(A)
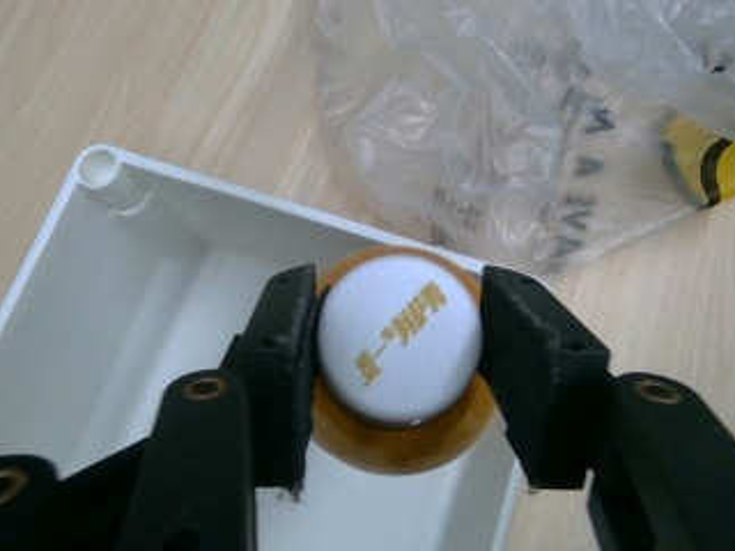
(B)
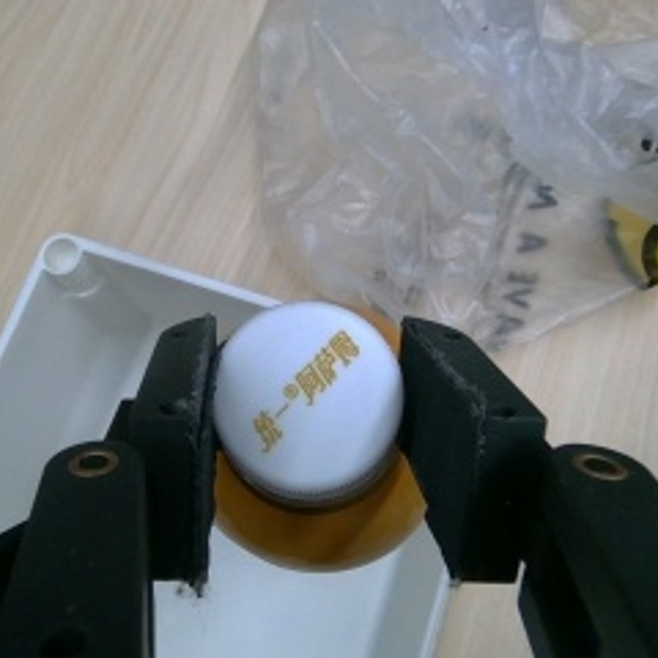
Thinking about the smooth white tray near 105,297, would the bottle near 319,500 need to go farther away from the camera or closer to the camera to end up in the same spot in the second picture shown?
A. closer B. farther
B
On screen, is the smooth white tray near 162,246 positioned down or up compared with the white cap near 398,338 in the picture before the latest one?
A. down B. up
B
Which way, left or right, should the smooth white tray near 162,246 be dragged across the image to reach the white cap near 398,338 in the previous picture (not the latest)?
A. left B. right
B
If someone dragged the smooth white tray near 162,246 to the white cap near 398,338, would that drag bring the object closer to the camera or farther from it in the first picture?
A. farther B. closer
B
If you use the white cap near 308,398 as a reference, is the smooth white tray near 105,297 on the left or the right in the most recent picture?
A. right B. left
B
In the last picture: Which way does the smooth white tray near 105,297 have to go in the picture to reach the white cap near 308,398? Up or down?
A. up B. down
B
